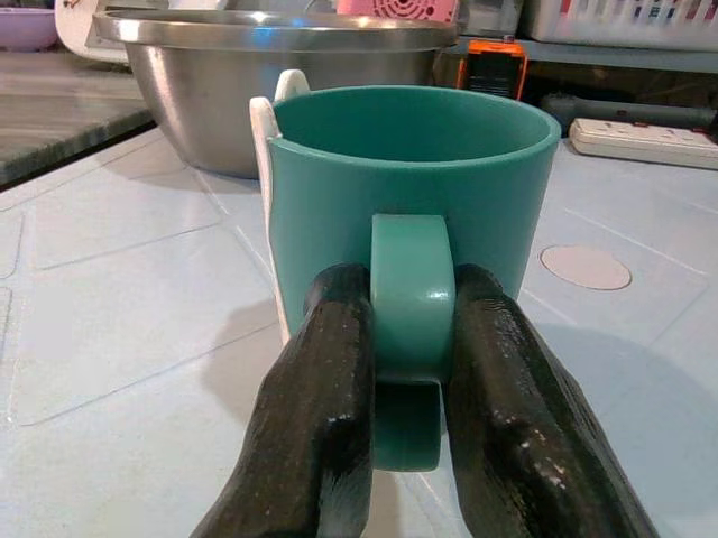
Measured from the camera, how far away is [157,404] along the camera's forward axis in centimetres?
15.9

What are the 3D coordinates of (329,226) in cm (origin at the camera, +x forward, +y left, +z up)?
(10.3, 0.7, 0.8)

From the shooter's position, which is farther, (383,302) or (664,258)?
(664,258)

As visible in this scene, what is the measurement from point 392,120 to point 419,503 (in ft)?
0.421

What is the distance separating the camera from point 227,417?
155 millimetres

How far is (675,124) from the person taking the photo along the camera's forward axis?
46.1 cm

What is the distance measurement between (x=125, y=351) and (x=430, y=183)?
0.149 meters

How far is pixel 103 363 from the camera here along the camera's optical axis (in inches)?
6.84

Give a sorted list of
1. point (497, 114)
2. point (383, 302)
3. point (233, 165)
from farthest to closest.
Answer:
point (233, 165) → point (497, 114) → point (383, 302)

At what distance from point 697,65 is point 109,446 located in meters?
0.652

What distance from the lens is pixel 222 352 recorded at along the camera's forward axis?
0.597 feet

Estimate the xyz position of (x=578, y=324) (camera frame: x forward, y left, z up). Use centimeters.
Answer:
(21.2, -10.1, -2.9)

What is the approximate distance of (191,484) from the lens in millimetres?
133

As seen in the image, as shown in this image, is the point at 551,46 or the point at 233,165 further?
the point at 551,46

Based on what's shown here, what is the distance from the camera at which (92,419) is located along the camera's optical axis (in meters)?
0.151

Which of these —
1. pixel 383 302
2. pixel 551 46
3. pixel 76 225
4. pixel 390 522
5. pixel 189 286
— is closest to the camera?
pixel 383 302

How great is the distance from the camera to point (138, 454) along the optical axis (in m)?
0.141

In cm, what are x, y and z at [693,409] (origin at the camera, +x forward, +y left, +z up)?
(17.0, -12.4, -5.5)

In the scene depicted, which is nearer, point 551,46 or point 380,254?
point 380,254

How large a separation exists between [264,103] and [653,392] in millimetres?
176

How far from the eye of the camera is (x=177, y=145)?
356 millimetres

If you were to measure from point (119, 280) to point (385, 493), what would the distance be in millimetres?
165

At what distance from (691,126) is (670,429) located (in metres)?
0.417
